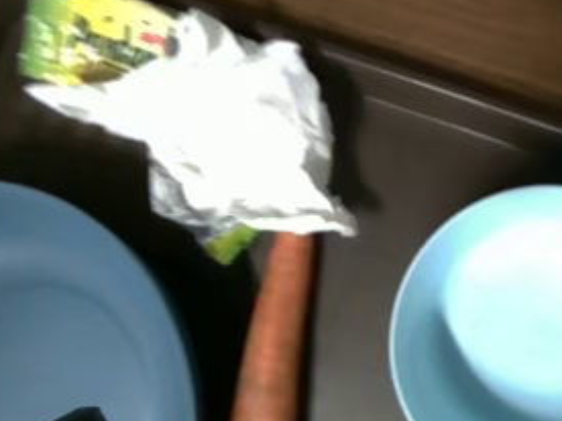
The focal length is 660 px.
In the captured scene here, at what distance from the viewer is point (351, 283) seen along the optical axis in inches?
11.90

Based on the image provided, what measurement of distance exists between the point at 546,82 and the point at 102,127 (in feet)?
0.700

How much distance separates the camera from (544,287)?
10.47 inches

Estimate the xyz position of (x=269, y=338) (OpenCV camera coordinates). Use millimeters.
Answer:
(-3, 55, 287)

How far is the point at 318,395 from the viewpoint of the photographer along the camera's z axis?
0.302 meters

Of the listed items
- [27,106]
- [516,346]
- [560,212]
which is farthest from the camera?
[27,106]

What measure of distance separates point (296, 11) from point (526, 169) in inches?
5.31

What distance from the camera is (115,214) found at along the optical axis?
1.109 ft

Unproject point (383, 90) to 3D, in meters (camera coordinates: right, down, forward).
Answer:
(0.048, -0.056, 0.305)

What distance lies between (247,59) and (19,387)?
0.618 ft

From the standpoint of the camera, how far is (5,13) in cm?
36.0

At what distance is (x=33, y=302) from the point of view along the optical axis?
0.342m

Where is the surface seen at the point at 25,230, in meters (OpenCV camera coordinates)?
(-0.112, 0.009, 0.327)

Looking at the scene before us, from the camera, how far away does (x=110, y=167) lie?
34.1cm

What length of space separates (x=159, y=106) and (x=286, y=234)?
80mm

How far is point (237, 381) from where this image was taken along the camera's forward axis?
311 millimetres

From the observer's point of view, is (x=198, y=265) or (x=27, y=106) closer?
(x=198, y=265)

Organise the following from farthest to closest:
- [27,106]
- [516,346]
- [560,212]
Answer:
[27,106] > [516,346] > [560,212]

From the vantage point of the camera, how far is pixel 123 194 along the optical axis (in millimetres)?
338

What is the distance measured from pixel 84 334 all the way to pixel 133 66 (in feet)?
0.418

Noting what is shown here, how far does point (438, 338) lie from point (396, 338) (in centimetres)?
3.1

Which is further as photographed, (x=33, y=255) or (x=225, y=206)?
(x=33, y=255)

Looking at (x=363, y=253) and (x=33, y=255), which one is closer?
(x=363, y=253)
